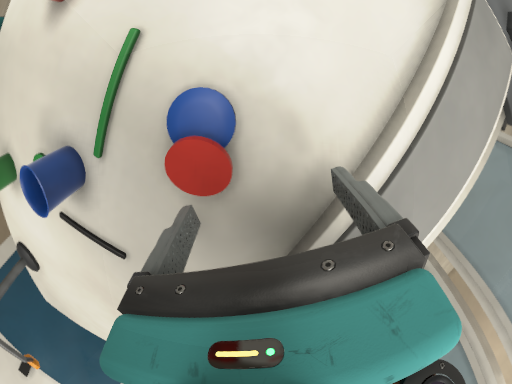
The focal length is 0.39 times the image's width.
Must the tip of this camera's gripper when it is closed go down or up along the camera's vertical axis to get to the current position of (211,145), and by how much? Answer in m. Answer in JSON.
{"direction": "up", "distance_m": 0.041}

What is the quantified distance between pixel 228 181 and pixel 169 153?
0.058m

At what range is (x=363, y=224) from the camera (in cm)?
9.6

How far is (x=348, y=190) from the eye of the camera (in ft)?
0.364

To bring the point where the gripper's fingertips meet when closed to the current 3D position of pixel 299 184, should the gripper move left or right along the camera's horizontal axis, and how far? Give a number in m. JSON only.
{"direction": "right", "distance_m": 0.038}

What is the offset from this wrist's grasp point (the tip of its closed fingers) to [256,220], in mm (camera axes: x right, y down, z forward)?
(-4, 26, 59)

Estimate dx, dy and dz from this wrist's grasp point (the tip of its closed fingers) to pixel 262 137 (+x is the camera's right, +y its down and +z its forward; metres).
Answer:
(0.001, -0.052, 0.018)

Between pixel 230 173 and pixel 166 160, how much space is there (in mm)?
58

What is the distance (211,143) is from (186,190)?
0.193ft

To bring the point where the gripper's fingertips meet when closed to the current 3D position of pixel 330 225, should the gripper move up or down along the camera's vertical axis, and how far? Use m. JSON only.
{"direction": "down", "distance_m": 0.028}

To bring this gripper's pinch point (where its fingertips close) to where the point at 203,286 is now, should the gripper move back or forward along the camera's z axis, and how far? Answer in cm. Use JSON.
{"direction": "back", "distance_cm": 9.1}

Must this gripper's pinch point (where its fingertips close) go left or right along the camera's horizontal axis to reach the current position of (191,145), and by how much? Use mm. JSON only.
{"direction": "left", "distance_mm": 56}

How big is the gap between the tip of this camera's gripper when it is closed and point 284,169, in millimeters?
46

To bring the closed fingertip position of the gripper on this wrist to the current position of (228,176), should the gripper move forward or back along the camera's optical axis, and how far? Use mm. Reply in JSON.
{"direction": "forward", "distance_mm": 21}

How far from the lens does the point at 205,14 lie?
4.66 inches

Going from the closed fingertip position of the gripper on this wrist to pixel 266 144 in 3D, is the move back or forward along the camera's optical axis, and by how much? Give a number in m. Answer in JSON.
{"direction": "forward", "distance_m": 0.021}

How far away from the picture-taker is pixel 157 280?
6.8 cm

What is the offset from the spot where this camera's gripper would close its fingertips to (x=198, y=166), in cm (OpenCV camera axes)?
(-5.4, -2.6, 1.4)

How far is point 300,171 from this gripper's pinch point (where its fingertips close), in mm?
55

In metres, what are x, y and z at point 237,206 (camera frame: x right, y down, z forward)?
(-0.019, 0.015, 0.203)
